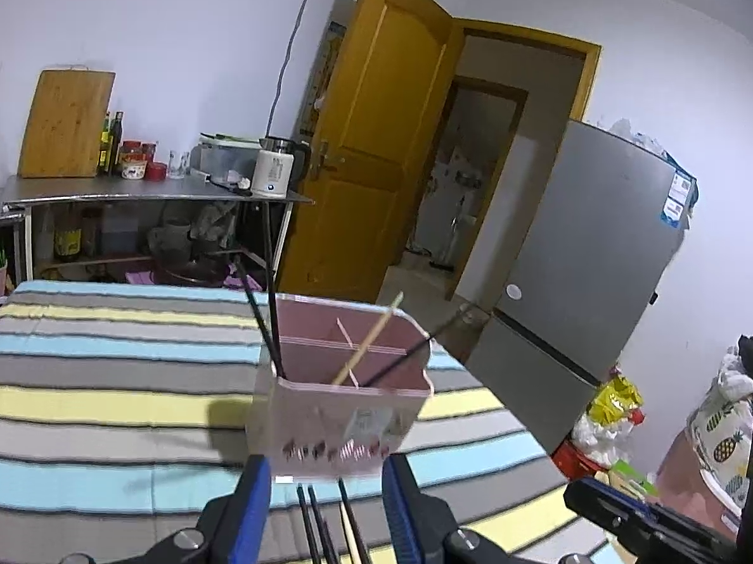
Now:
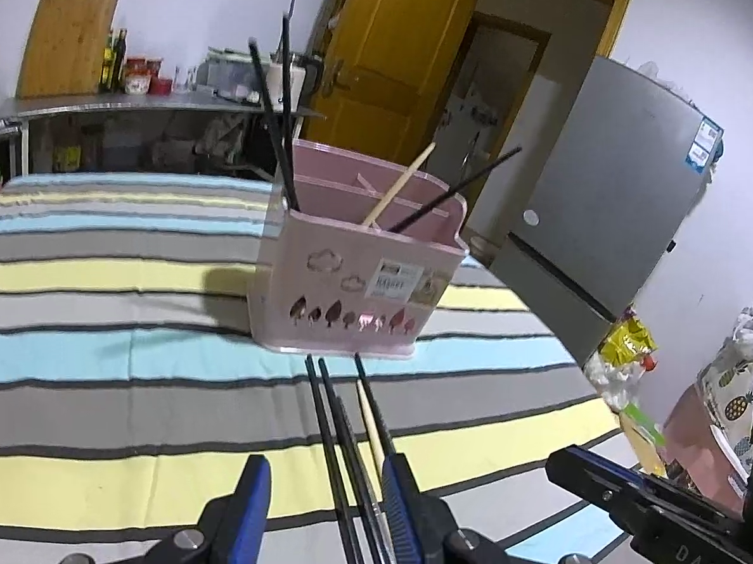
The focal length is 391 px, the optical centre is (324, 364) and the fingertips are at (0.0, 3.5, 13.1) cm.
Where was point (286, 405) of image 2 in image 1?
[282, 529]
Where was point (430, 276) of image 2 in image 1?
[400, 415]
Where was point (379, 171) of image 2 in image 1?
[357, 315]
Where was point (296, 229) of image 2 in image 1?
[284, 394]
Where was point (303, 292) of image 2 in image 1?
[292, 435]
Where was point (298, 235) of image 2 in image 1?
[285, 398]
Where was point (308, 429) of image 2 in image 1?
[300, 548]
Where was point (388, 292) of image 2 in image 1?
[363, 430]
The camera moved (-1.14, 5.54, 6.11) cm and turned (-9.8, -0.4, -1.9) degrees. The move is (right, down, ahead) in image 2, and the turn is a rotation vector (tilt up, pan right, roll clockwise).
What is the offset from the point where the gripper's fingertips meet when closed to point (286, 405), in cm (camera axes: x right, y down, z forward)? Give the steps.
In image 1: (282, 529)
Lens distortion: too large to triangulate
Estimated depth ≈ 26.0 cm
Right of the camera = (x - centre x) · depth / focal length = (286 - 324) · 26.0 / 391 = -2.5 cm
Down from the camera = (y - centre y) · depth / focal length = (405 - 364) · 26.0 / 391 = 2.7 cm
From the fingertips = (right, down, depth) - fingertips = (-2.5, 2.7, 26.0) - (0.0, 3.5, 13.1) = (-2.5, -0.8, 12.9) cm
If I closed now, would that point be between the fingertips? no
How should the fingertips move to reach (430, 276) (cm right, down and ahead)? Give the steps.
In image 1: (400, 415)
Lens distortion: too large to triangulate
Estimated depth ≈ 28.2 cm
Right of the camera ≈ 8.0 cm
Down from the camera ≈ -6.7 cm
From the fingertips = (right, down, depth) - fingertips = (8.0, -6.7, 28.2) - (0.0, 3.5, 13.1) = (8.0, -10.2, 15.1) cm
If I closed now, would that point be between the fingertips? no
